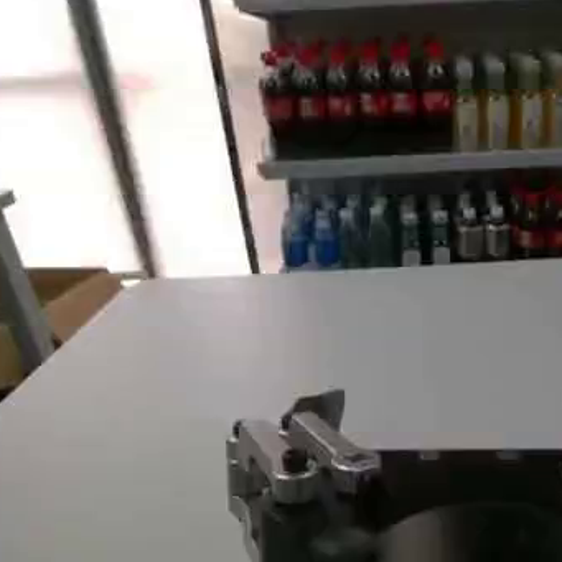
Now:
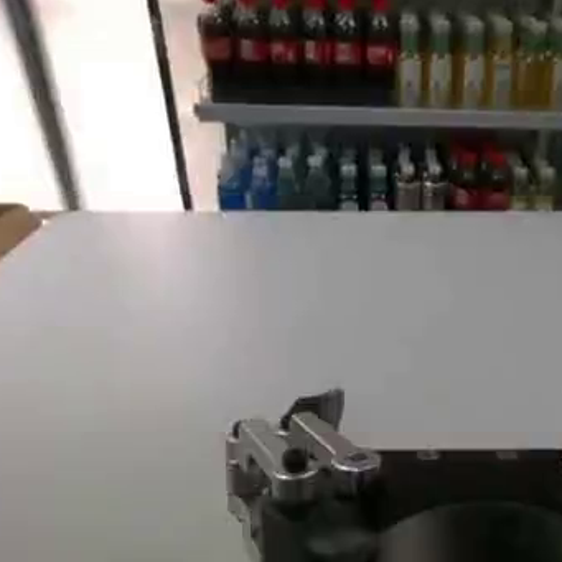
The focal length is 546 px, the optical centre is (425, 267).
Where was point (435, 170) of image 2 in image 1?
[497, 212]
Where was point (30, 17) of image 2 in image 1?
[111, 95]
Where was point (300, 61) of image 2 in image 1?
[358, 115]
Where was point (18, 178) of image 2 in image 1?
[99, 247]
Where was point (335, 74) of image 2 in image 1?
[392, 125]
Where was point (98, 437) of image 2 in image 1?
[157, 541]
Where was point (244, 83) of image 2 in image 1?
[305, 140]
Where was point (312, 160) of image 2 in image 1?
[373, 210]
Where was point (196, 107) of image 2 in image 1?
[260, 166]
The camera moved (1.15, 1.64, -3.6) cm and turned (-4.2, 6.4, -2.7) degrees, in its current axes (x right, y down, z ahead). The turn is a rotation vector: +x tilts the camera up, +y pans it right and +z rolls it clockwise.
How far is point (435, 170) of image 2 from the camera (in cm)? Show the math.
Same point in image 1: (497, 212)
Lens distortion: small
Without the rotation = (497, 212) rotated by (4.2, -6.4, 2.7) degrees = (439, 174)
Parallax in x = 439 - 435 = 4 px, too small to triangulate
Depth by eye ≈ 135.9 cm
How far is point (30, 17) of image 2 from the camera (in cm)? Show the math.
Same point in image 1: (111, 95)
Lens distortion: small
Without the rotation = (111, 95) rotated by (4.2, -6.4, 2.7) degrees = (24, 17)
Parallax in x = 24 - 30 = -6 px, too small to triangulate
Depth by eye ≈ 168.9 cm
